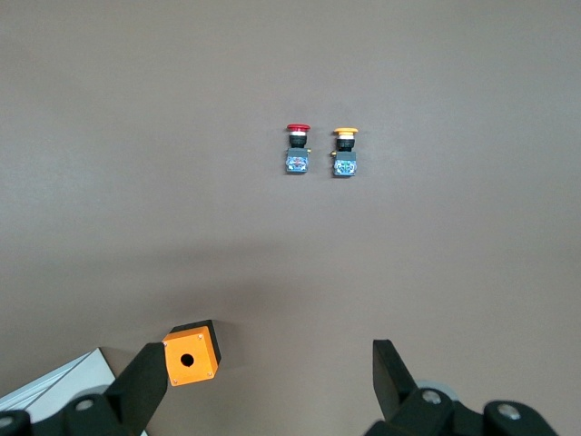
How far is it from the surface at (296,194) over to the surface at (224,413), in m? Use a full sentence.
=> In the real scene, the surface at (296,194) and the surface at (224,413) are separated by 0.419 m, point to point.
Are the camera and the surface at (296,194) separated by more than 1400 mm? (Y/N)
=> N.
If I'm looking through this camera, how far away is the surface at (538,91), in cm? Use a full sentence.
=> The camera is separated from the surface at (538,91) by 58.0 cm.
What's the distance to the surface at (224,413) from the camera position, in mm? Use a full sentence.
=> The camera is separated from the surface at (224,413) by 637 mm.
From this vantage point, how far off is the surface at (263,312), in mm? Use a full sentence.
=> The surface at (263,312) is at a depth of 618 mm.
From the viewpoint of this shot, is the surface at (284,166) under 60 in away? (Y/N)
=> Y.
